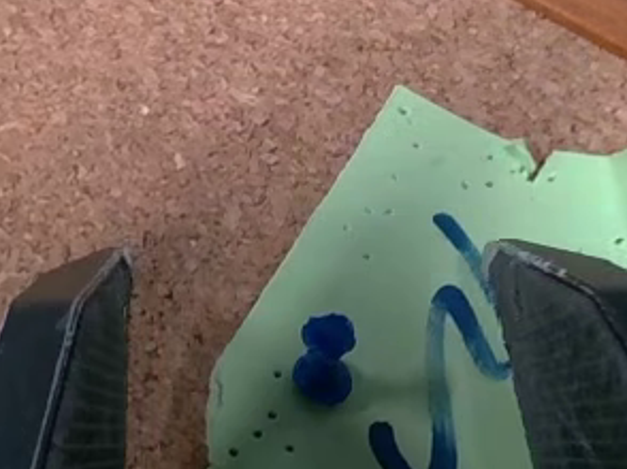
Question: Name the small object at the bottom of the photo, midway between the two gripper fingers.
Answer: It is a blue pushpin.

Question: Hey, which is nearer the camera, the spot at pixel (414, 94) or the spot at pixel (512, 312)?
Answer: the spot at pixel (512, 312)

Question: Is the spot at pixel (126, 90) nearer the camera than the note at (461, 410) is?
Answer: nope

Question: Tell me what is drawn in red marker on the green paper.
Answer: The marker lines are blue, not red.

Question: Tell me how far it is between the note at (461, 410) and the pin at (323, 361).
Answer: 1.8 cm

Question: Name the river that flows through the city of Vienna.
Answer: The Danube flows through Vienna.

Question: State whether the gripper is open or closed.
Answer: The gripper is open.

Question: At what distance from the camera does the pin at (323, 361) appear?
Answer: 10.8 cm

